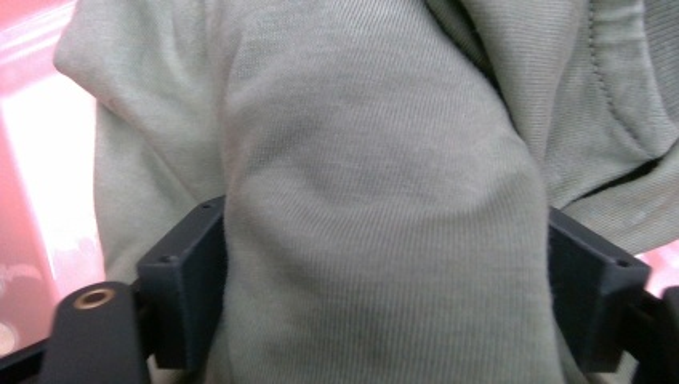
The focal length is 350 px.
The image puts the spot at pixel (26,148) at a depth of 12 cm.
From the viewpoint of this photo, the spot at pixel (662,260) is 10 cm away.
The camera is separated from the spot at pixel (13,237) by 10 cm.
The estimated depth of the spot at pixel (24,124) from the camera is 12 cm.
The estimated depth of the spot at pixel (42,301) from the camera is 10 cm.
